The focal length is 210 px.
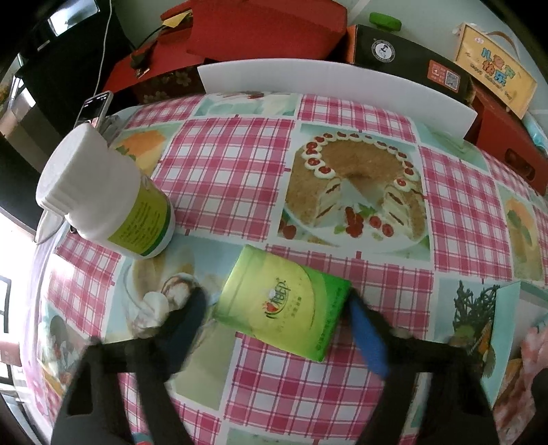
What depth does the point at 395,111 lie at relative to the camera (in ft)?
0.674

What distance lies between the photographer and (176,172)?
0.565ft

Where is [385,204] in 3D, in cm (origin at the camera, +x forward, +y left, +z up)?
(14.1, -8.4, 2.3)

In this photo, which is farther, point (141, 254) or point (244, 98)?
point (244, 98)

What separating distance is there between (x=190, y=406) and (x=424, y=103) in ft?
1.282

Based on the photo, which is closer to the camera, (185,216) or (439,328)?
(439,328)

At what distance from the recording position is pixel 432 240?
0.412 feet

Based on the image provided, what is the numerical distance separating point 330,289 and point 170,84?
0.531 m

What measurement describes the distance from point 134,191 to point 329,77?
0.249 metres

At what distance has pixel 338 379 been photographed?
101 millimetres

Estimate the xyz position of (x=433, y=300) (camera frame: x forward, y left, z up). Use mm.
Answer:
(110, -112, -45)

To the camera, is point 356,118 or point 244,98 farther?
point 244,98

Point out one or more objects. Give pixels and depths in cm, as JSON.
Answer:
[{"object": "green tissue pack", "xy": [284, 304], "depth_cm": 10.2}, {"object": "checked tablecloth", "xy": [239, 164], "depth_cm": 16.7}]

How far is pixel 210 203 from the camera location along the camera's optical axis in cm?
15.7

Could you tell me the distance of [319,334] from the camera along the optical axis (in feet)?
0.309

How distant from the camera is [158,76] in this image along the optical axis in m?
0.249

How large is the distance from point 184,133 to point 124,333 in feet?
0.656

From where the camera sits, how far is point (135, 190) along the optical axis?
0.099 m
